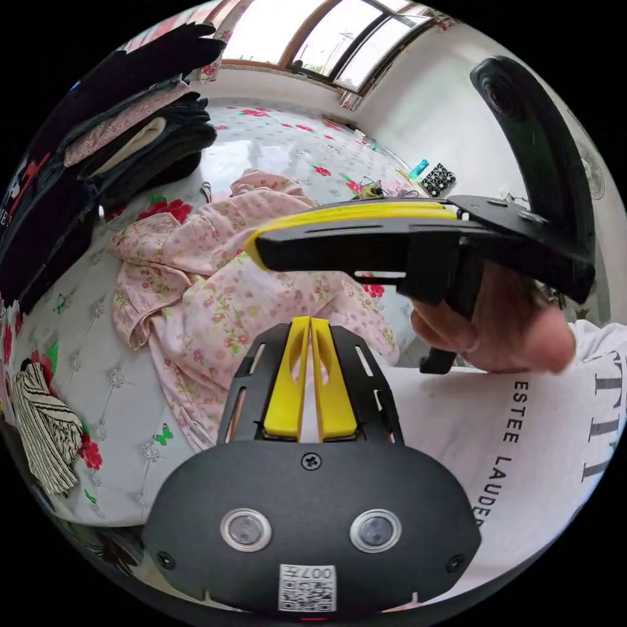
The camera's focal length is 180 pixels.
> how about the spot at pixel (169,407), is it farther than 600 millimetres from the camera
no
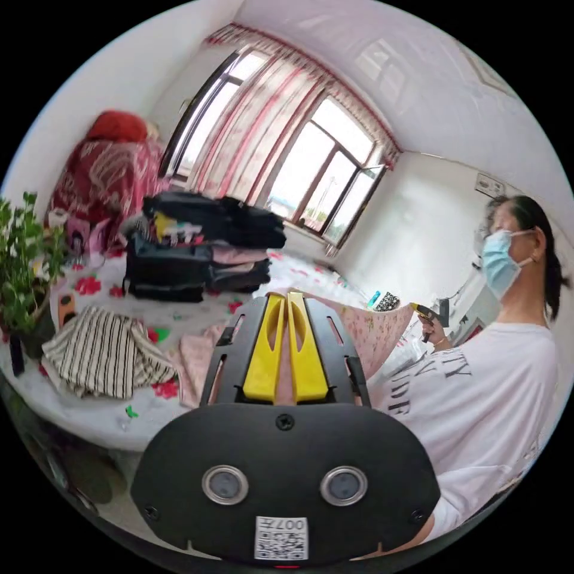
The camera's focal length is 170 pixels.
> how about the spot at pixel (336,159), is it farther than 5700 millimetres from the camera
no
